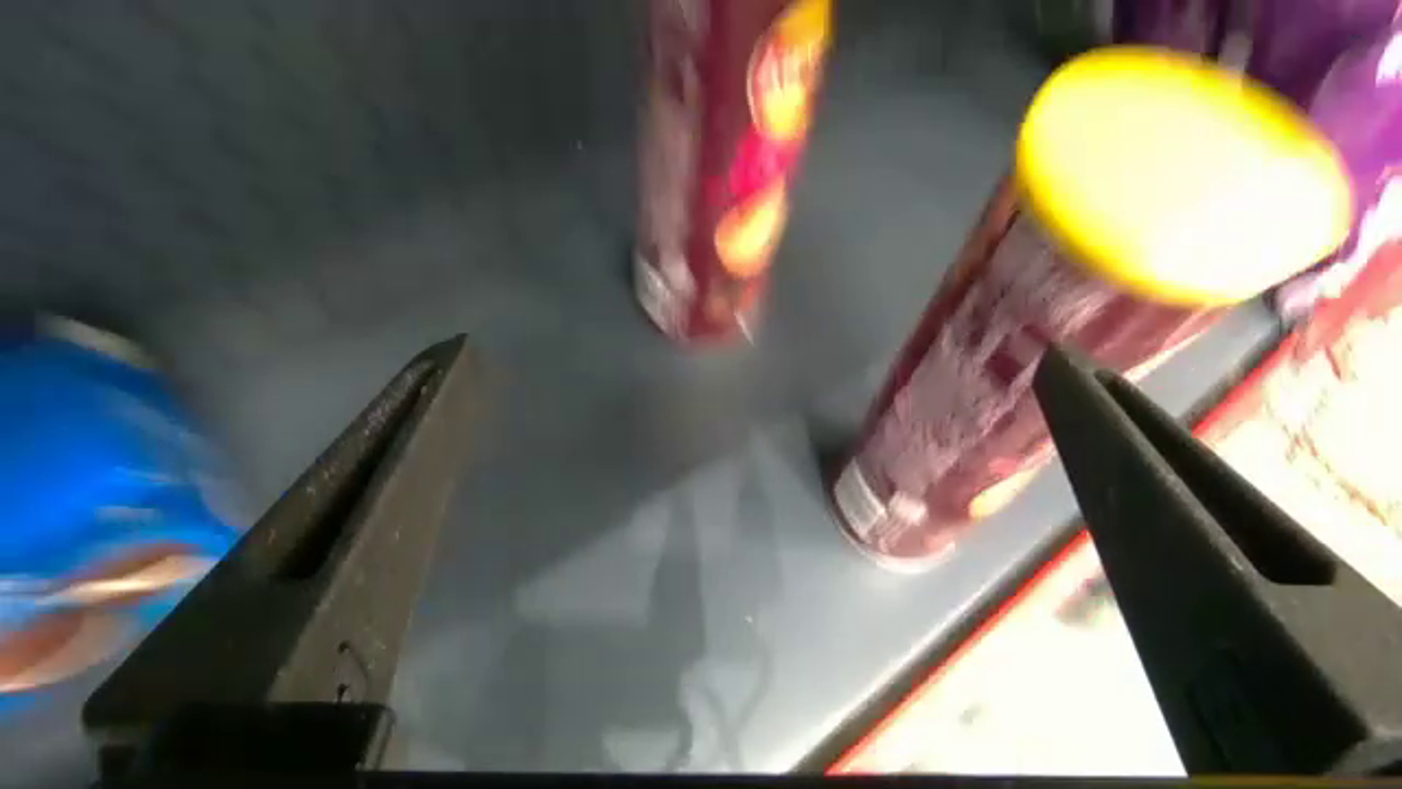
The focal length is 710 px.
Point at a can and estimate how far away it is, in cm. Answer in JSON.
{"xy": [737, 51], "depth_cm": 23.6}
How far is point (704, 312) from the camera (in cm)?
35.8
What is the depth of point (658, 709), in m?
0.290
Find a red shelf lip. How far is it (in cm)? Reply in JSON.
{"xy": [1238, 404], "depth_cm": 40.2}
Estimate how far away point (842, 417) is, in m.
0.367
